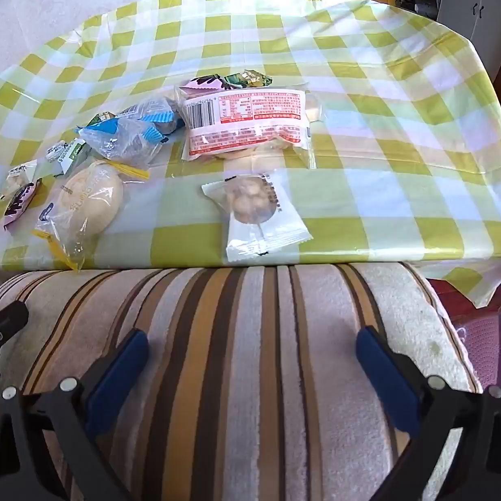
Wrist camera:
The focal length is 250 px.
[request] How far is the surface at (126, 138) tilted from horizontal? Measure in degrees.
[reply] 33°
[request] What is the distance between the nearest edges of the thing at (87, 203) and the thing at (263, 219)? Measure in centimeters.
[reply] 6.7cm
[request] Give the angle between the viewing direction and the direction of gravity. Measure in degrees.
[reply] 27°
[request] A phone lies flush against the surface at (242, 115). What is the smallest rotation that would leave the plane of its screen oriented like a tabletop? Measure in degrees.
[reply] 41°
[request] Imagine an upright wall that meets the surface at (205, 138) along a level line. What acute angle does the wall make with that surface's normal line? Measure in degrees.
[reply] 62°
